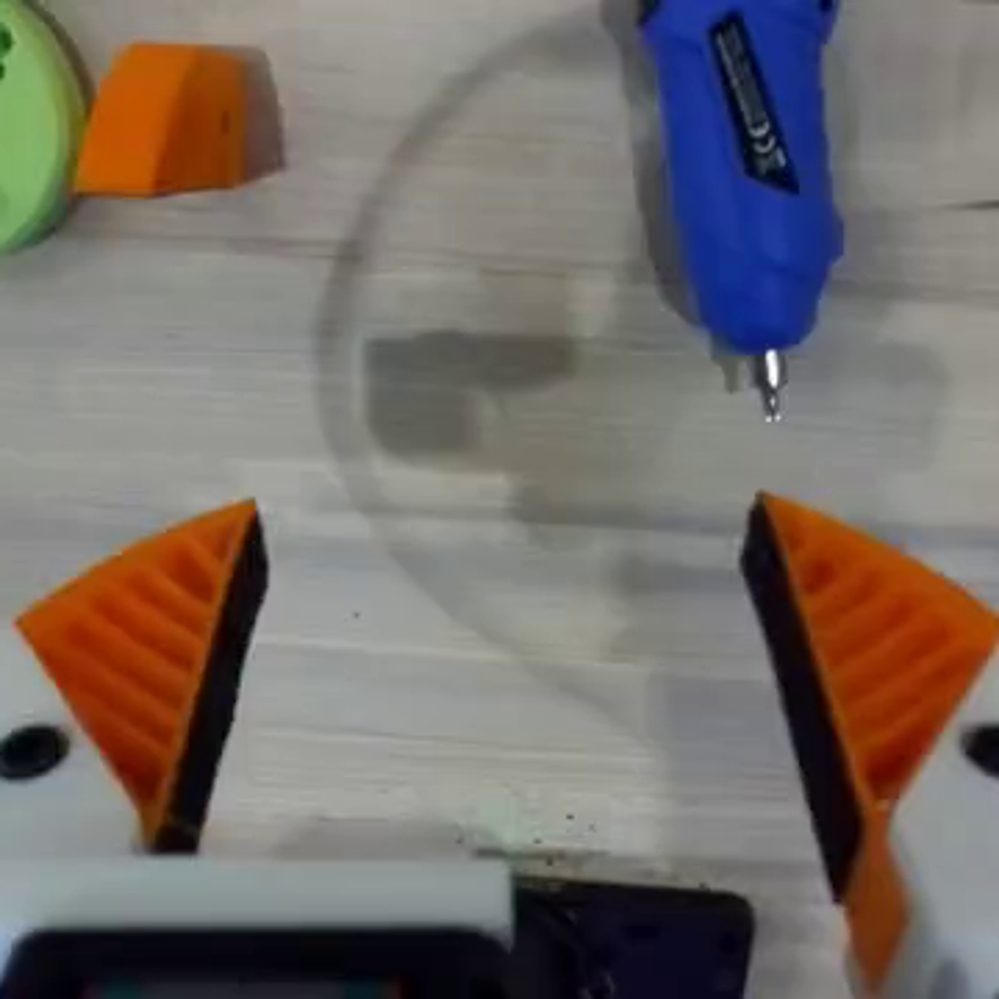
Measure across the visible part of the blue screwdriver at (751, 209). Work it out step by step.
Physical size: about 4.5 cm
Edges: (674, 211), (832, 207)
Size in pixels = sqrt((832 - 674)^2 + (211 - 207)^2) = 158 px
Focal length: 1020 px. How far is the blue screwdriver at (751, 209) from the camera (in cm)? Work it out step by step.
Depth = focal length * physical size / size in pixels = 1020 * 4.5 / 158 = 29.1 cm
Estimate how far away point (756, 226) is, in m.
0.290
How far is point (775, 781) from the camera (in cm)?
39.8
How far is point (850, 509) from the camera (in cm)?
36.2
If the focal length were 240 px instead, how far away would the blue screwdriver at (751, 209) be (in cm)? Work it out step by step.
Depth = focal length * physical size / size in pixels = 240 * 4.5 / 158 = 6.8 cm
